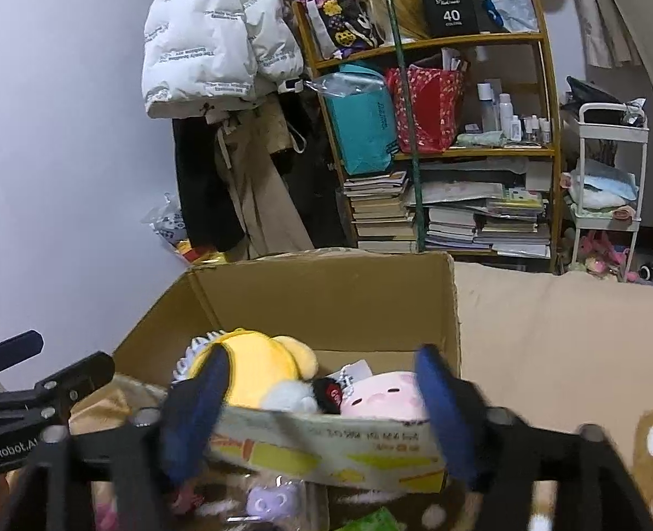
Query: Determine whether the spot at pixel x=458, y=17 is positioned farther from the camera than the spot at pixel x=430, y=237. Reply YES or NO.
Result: NO
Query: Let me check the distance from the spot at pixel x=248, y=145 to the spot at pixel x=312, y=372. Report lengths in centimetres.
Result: 91 cm
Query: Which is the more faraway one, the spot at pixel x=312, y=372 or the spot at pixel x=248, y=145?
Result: the spot at pixel x=248, y=145
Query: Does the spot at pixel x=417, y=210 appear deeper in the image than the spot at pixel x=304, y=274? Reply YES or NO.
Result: YES
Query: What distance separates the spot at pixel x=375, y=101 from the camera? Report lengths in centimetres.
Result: 84 cm
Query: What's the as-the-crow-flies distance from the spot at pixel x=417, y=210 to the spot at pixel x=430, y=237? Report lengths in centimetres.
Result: 15 cm
